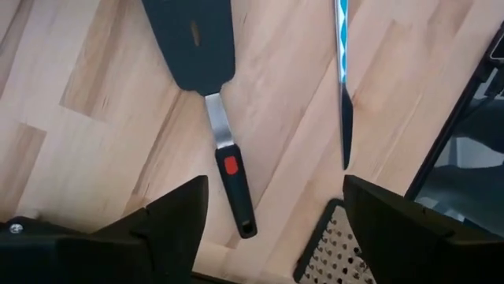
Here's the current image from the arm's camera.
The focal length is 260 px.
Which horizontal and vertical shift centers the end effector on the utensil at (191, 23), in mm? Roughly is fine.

67 mm left, then 80 mm up

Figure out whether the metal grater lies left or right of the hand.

right

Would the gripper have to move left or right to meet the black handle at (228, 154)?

left

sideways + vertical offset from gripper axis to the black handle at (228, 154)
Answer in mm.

36 mm left, then 42 mm down

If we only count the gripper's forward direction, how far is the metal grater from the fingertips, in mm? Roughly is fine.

137 mm

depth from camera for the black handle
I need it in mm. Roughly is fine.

258 mm

